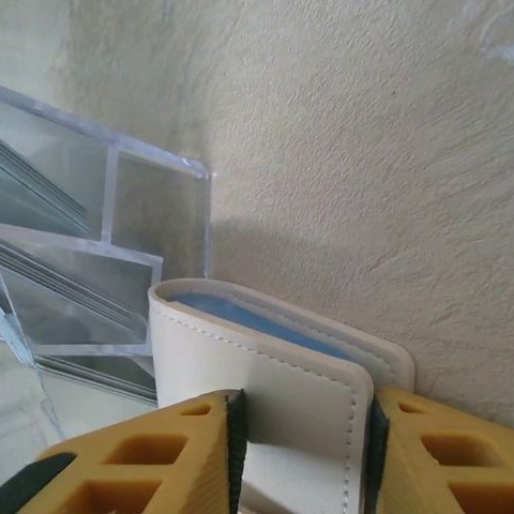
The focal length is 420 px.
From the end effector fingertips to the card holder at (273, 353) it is 1.7 cm.
